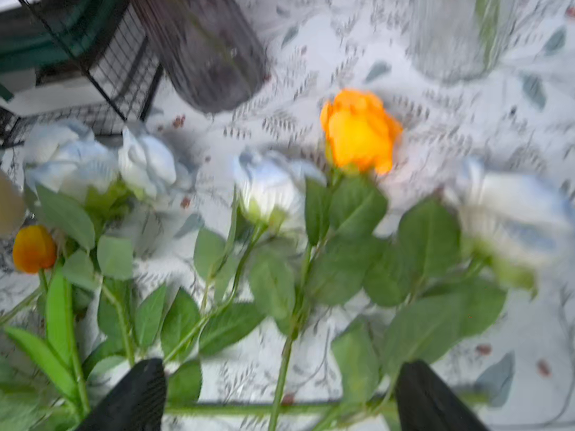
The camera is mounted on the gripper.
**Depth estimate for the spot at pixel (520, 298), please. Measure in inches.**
9.2 in

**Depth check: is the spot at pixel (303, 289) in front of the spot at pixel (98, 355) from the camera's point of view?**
yes

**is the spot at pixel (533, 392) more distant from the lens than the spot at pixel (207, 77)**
no

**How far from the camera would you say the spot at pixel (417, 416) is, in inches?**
3.6 in

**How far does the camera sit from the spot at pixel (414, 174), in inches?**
11.2 in

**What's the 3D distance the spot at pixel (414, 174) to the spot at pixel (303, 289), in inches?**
4.9 in

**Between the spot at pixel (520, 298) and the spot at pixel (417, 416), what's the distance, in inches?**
7.2 in

